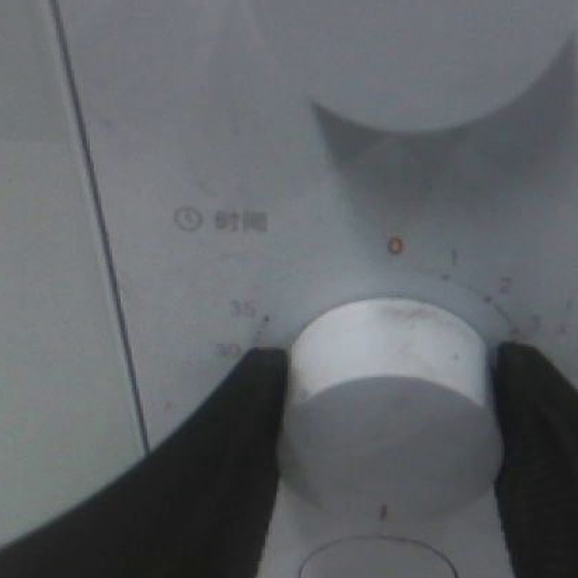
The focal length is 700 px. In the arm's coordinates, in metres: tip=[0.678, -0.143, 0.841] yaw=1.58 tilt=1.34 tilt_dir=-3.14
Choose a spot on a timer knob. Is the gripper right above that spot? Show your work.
Timer knob: pixel (387, 369)
Where the gripper would land: (388, 397)
Offset right in the picture: about -0.001 m
Offset up in the picture: about -0.009 m (measured parallel to the ground, though from here the point appears above the landing spot)
Picture right, in the arm's axes = (cos(yaw), sin(yaw)) = (cos(1.58), sin(1.58)) = (-0.009, 1.000)
Picture up, in the arm's axes = (-sin(yaw), cos(yaw)) = (-1.000, -0.009)
Move = offset right * picture right + offset up * picture up = -0.001 * (-0.009, 1.000) + (-0.009) * (-1.000, -0.009) = (0.009, -0.001) m
Goal = tip + move = (0.678, -0.143) + (0.009, -0.001) = (0.687, -0.144) m
Length of the move = sqrt(0.009^2 + (-0.001)^2) = 0.009 m
Lined up (within 0.02 m)? 0.009 < 0.02, so yes
